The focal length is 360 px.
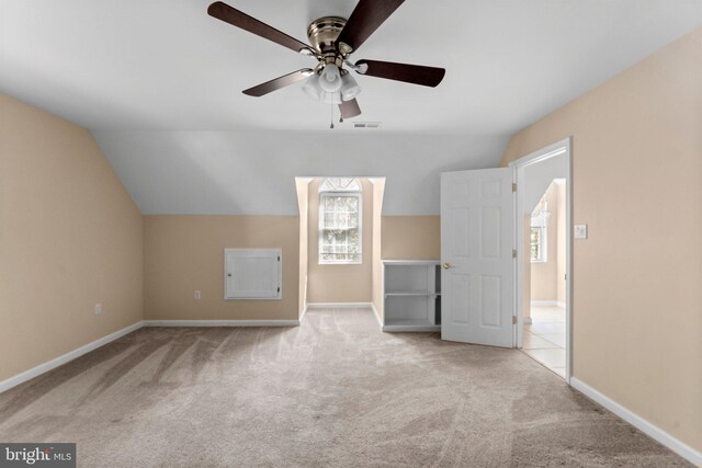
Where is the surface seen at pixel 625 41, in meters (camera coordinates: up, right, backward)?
(1.13, 1.60, -2.08)

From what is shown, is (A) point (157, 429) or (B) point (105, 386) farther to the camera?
(B) point (105, 386)

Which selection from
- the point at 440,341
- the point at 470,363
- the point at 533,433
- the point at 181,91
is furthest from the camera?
the point at 440,341

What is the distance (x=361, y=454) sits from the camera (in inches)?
82.3

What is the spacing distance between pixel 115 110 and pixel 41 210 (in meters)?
1.14

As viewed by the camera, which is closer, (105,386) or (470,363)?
(105,386)

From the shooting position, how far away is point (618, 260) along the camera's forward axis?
8.36ft

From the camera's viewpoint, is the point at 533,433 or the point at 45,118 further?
the point at 45,118

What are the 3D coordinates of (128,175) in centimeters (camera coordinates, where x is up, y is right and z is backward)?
(72, -274, -441)

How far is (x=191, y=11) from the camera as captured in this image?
5.96 feet

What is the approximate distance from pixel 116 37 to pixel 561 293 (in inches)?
277

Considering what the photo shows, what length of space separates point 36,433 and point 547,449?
3.20 m

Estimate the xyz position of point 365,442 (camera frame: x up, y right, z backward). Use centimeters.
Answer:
(-129, 9, -221)

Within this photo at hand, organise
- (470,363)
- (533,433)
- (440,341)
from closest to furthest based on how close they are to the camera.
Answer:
1. (533,433)
2. (470,363)
3. (440,341)

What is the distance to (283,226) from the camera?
500cm

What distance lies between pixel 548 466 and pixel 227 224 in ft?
14.2

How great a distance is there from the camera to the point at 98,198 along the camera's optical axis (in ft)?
13.2

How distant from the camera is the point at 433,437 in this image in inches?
89.2

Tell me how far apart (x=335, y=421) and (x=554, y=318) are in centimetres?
441

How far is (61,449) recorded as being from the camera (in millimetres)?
2125

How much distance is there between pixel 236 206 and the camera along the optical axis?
16.0ft

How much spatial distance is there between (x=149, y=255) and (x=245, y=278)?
1.35 m

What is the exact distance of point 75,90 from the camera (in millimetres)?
2842
